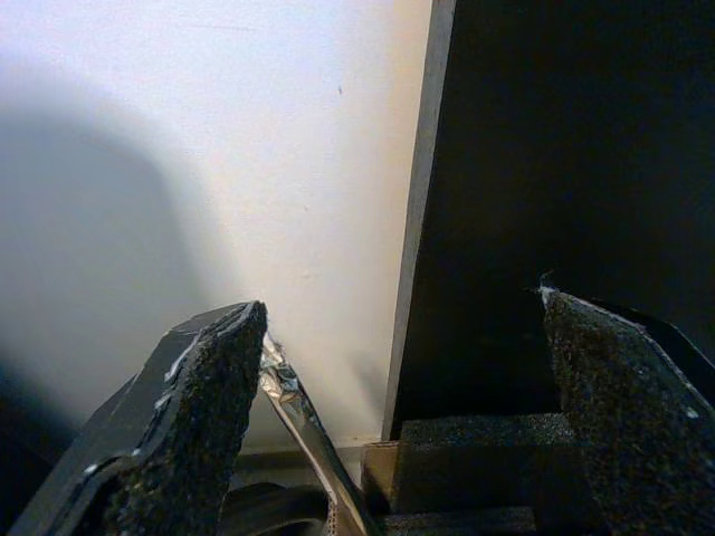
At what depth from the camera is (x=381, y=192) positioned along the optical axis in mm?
381

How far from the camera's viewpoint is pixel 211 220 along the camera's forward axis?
40.2 cm

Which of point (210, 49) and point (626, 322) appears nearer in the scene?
point (626, 322)

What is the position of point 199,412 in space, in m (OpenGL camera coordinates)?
(-0.026, -0.023, -0.072)

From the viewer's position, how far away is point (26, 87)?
0.303 meters

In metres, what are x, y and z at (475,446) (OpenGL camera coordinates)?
(0.081, -0.129, -0.327)

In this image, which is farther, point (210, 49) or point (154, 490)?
point (210, 49)

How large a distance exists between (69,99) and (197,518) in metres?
0.333

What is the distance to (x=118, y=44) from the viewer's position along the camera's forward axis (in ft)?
0.945

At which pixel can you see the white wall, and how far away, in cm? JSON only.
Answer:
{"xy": [225, 134], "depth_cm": 34.1}

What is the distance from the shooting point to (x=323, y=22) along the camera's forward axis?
285 mm

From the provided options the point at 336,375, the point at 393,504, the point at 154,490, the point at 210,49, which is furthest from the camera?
the point at 336,375

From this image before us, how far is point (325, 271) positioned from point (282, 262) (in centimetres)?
4.4

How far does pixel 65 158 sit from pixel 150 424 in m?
0.358

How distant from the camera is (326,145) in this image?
1.154 ft

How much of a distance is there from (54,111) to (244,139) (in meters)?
0.129

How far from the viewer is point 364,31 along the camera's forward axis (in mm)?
288

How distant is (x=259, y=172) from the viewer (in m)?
0.369
